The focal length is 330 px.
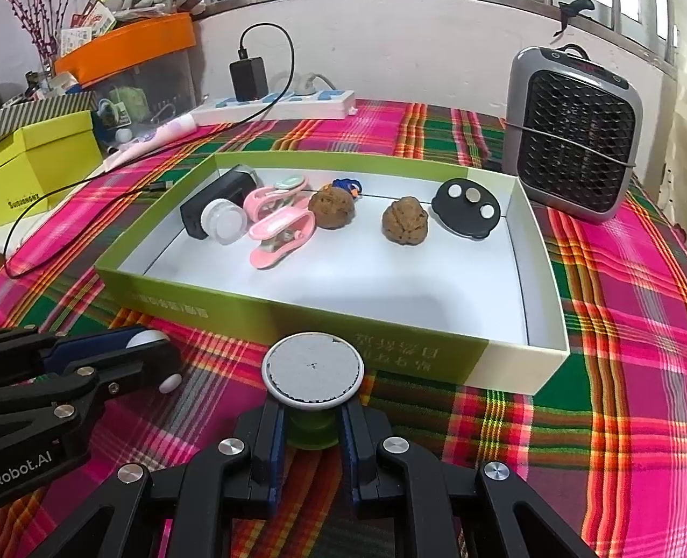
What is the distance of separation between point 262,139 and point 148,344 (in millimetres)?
298

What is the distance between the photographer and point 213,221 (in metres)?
0.20

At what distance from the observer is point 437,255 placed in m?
0.20

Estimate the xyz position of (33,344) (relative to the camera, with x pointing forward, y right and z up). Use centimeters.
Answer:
(9.7, -13.9, -2.7)

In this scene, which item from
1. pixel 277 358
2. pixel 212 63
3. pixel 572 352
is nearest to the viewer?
pixel 277 358

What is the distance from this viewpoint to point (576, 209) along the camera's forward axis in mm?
221

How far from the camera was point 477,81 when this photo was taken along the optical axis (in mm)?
452

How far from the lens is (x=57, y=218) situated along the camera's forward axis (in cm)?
28.3

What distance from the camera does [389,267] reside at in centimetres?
19.0

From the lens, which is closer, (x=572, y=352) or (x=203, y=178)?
(x=572, y=352)

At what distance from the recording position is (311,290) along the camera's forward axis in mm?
180

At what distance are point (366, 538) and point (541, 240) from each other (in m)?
0.16

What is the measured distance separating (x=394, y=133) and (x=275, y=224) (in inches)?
9.45

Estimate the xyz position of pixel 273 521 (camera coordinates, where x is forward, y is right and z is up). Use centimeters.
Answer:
(9.7, -2.4, -9.0)

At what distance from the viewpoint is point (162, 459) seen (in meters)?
0.11

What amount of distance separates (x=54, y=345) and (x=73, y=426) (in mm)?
64

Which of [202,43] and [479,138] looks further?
[202,43]

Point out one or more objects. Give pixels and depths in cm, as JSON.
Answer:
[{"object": "white-topped disc", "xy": [312, 366], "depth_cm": 10.5}]
